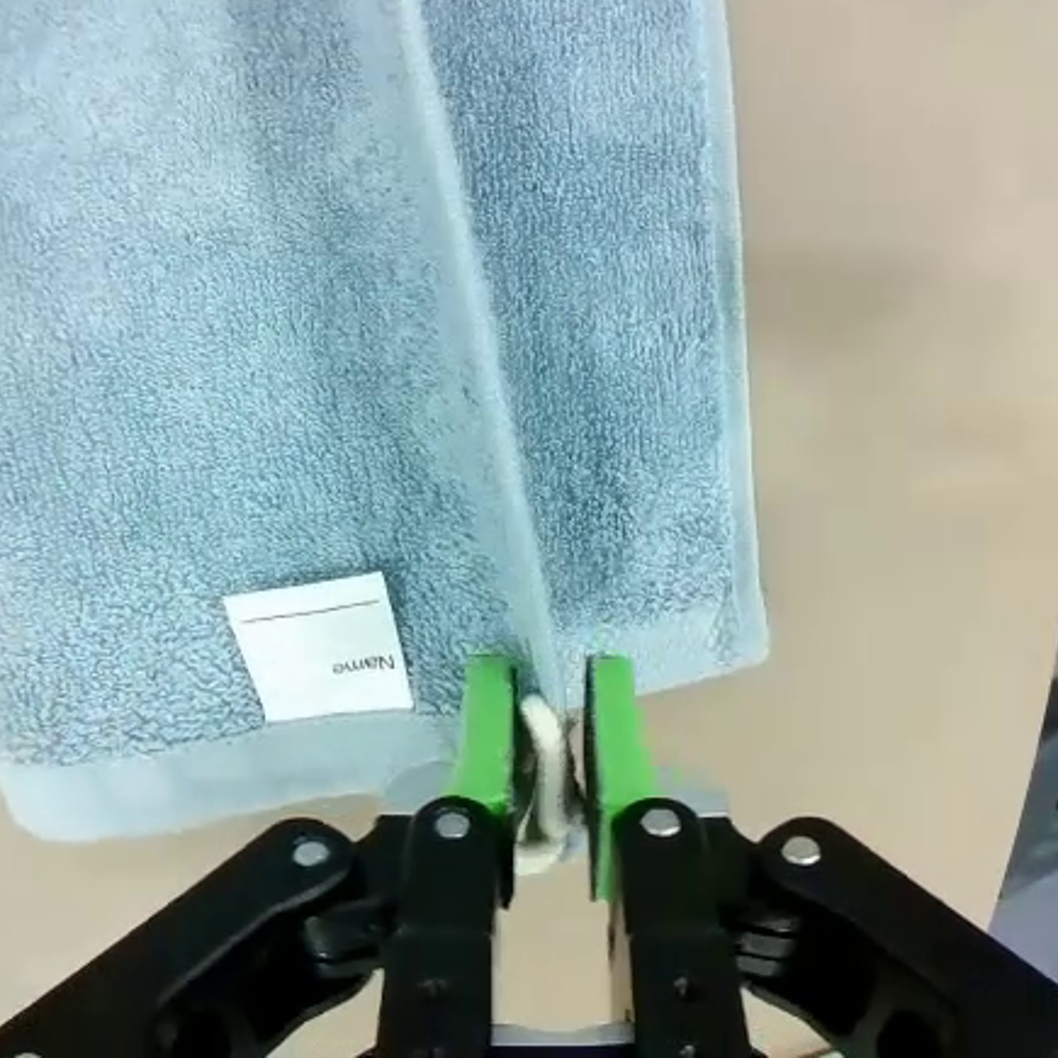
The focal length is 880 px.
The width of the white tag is 3.4cm.
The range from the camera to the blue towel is 15.9cm.
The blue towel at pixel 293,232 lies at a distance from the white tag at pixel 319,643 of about 8.5cm.
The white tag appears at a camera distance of 18.4cm.
